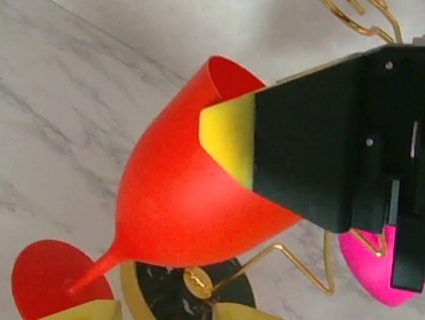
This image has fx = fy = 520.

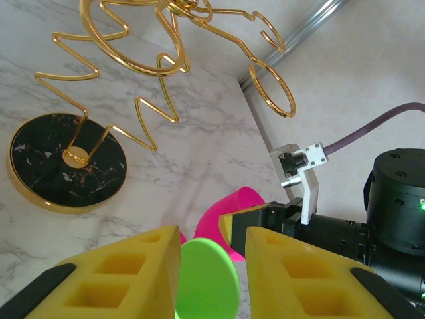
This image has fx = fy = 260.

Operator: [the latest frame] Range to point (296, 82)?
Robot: 80.5 cm
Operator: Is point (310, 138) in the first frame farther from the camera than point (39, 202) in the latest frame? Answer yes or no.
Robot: no
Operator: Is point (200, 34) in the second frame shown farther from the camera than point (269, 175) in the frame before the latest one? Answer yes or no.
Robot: yes
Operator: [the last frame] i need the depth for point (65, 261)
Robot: 6.5 cm
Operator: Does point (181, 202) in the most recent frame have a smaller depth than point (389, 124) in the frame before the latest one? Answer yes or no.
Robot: no
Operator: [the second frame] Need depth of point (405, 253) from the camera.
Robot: 19.0 cm
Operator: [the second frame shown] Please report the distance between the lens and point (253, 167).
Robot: 69.5 cm
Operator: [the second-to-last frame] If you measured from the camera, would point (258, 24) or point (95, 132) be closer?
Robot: point (95, 132)
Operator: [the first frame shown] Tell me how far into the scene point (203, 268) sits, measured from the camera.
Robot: 53.2 cm
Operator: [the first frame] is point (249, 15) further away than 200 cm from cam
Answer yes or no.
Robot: no
